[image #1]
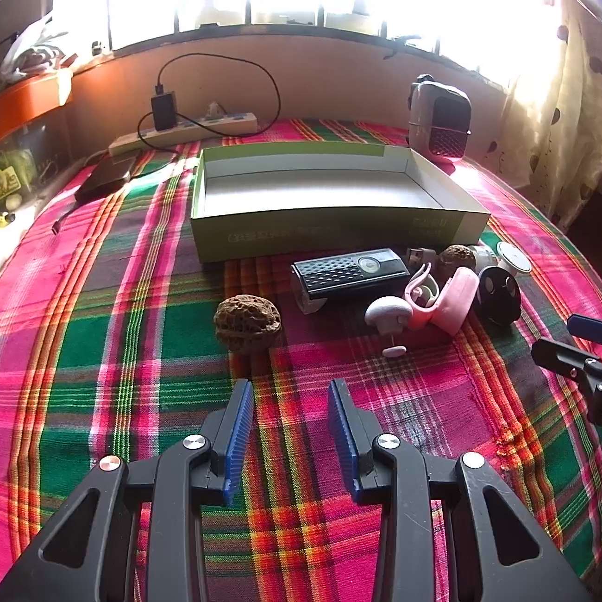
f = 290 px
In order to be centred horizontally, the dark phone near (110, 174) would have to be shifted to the right.
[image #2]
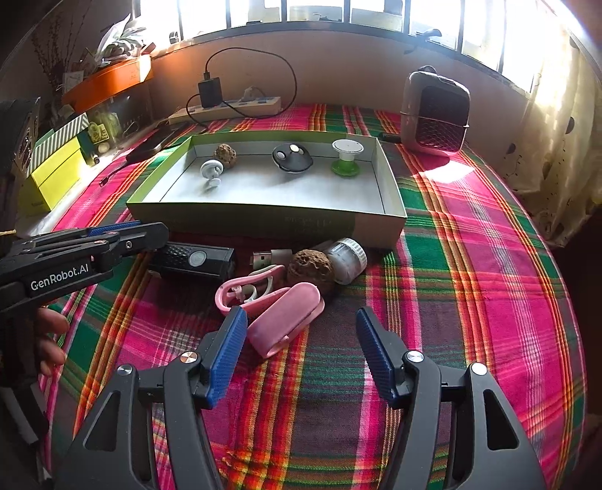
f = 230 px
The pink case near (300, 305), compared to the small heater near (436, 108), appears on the left side in the image.
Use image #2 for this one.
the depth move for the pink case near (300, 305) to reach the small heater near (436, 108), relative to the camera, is farther
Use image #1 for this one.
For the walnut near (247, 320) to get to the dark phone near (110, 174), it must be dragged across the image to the left.
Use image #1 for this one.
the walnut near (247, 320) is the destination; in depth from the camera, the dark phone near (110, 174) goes closer
